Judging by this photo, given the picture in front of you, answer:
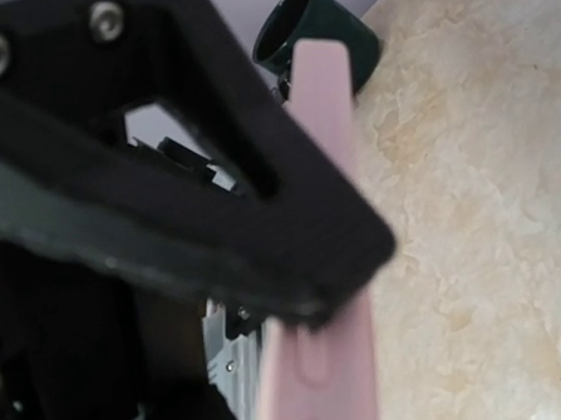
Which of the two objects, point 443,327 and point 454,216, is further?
point 454,216

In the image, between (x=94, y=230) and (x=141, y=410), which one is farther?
(x=141, y=410)

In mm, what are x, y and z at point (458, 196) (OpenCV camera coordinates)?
(113, -9, 398)

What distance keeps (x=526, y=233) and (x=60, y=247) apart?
0.30m

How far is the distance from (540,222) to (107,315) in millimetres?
257

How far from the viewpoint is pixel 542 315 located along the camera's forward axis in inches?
11.98

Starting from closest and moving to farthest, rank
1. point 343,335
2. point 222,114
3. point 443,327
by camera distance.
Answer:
point 343,335 → point 222,114 → point 443,327

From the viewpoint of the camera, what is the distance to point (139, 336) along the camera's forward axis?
0.507ft

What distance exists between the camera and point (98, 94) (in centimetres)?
10.5

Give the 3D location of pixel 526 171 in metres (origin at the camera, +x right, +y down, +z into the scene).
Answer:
(0.143, -0.023, 0.357)

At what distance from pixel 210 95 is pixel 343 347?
4.8cm

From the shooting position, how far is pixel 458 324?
35.0 cm

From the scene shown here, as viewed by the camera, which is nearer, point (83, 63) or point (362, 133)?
point (83, 63)

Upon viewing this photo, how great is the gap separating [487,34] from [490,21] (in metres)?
0.01

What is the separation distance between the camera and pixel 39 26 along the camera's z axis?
0.10 meters

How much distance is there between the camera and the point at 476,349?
330mm

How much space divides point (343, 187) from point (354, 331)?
18mm

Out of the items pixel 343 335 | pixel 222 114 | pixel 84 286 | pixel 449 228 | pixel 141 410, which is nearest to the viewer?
pixel 343 335

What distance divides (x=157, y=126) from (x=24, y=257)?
26.21 inches

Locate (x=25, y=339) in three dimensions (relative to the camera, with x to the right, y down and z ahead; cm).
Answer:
(-5.5, 2.8, 13.3)

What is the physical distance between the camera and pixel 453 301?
1.184 ft

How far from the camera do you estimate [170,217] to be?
70mm

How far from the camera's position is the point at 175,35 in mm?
105
